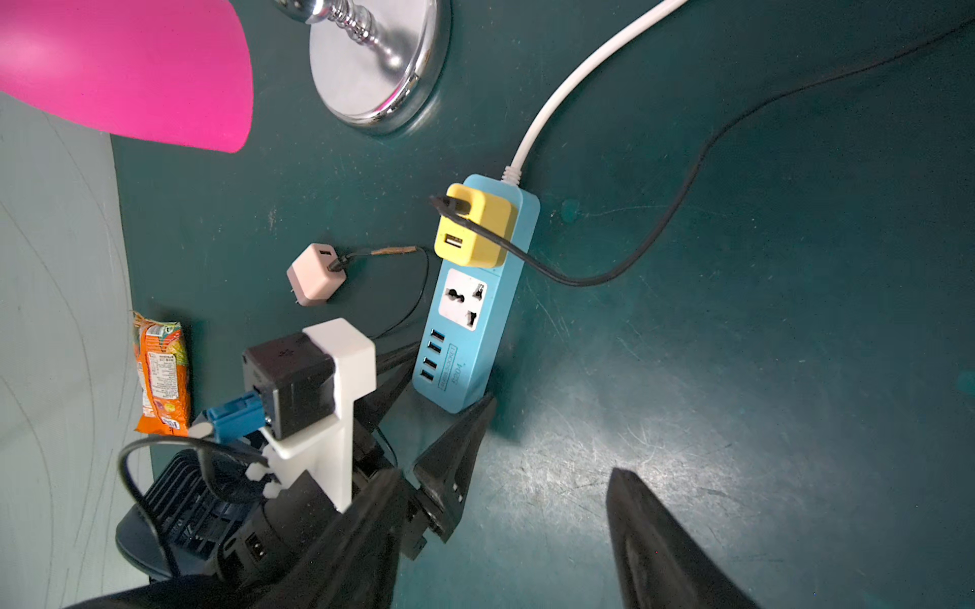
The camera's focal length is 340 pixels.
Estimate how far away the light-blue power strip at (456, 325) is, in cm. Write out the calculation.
True size ≈ 5.5 cm
Opposite edges: (428, 317), (500, 338)
Size in the image = sqrt((500 - 428)^2 + (338 - 317)^2) = 75 px
Distance = focal length * true size / size in the image = 340 * 5.5 / 75 = 24.9 cm
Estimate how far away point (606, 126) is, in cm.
23.1
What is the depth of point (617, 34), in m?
0.222
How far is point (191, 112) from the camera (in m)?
0.184
